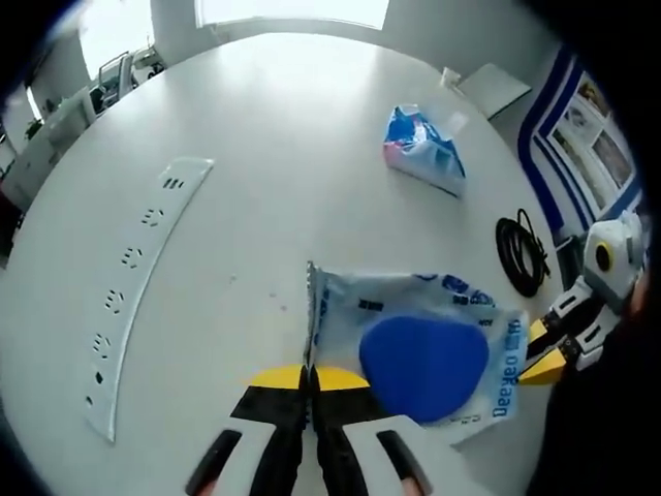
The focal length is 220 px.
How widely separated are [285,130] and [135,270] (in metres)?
0.234

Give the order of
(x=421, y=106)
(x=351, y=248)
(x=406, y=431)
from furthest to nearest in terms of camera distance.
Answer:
(x=421, y=106) → (x=351, y=248) → (x=406, y=431)

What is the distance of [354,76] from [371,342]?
48.6cm

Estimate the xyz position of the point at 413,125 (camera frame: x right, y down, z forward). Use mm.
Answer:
(112, -164, 208)

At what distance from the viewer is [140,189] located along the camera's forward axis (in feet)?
0.648

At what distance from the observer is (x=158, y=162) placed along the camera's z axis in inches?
8.47

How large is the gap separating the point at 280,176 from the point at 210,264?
10.8cm

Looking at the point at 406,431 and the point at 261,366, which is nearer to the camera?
the point at 406,431

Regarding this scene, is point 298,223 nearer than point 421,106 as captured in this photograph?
Yes

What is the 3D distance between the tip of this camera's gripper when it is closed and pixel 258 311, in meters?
0.055

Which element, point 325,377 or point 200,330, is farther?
point 200,330

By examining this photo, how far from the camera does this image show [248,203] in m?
0.191

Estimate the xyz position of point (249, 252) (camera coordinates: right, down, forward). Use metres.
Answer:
(-0.058, -0.008, 0.172)

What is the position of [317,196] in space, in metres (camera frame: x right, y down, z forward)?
(-0.002, -0.060, 0.196)

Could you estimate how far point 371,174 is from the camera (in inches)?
8.34

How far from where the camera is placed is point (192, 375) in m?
0.132

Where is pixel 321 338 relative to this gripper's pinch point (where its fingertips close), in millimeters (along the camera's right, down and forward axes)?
(4, -4, 5)

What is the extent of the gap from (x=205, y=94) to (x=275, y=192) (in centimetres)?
34.1

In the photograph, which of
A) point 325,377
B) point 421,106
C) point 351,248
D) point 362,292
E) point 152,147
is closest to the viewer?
point 325,377

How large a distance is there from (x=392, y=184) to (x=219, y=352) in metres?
0.222

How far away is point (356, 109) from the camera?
26.8 centimetres

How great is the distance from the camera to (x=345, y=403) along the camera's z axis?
0.070 m

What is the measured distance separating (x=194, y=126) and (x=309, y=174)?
218 mm

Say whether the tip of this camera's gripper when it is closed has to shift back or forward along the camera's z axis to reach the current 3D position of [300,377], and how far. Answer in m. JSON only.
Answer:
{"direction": "back", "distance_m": 0.033}

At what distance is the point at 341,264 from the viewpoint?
0.173 m

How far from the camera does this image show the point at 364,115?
0.262 metres

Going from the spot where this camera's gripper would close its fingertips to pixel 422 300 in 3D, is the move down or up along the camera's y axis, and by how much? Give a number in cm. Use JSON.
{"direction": "up", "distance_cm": 2.2}
